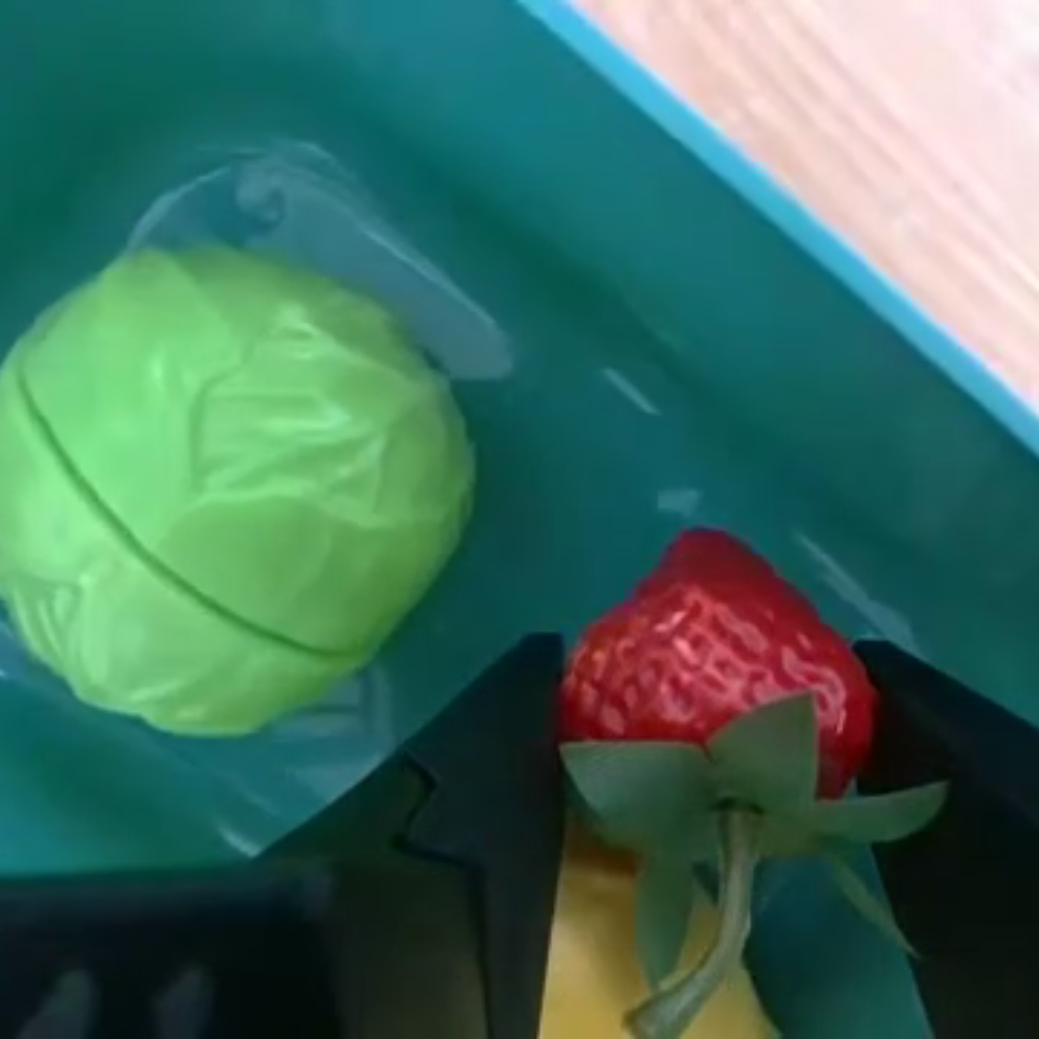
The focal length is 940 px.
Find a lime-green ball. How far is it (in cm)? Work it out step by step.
Pixel: (220, 483)
Edges: (47, 668), (368, 301)
Size in pixels = sqrt((368 - 47)^2 + (668 - 301)^2) = 488 px
Actual size ≈ 4.8 cm
Distance from the camera = focal length * actual size / size in pixels = 940 * 4.8 / 488 = 9.2 cm
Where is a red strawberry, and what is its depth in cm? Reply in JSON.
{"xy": [711, 650], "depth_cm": 8.3}
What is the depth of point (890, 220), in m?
0.129
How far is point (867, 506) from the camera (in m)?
0.114
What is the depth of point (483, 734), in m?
0.080
